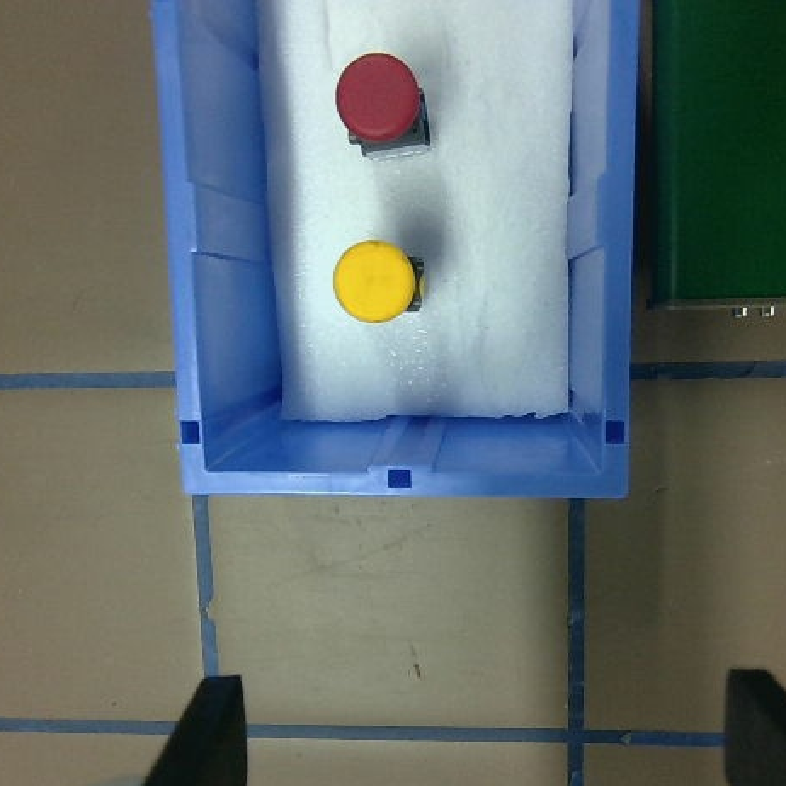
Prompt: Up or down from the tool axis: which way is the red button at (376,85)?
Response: Up.

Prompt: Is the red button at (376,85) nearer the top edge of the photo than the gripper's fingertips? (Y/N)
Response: Y.

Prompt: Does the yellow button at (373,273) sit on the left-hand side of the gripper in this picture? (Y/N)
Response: Y.

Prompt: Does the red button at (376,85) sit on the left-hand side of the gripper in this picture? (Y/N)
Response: Y.

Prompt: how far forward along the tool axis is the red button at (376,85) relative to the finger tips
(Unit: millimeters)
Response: Approximately 218 mm.

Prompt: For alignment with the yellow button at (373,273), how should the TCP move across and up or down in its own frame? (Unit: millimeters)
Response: 35 mm left, 98 mm up.

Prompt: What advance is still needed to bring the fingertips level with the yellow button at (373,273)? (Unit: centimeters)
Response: Approximately 22.0 cm.

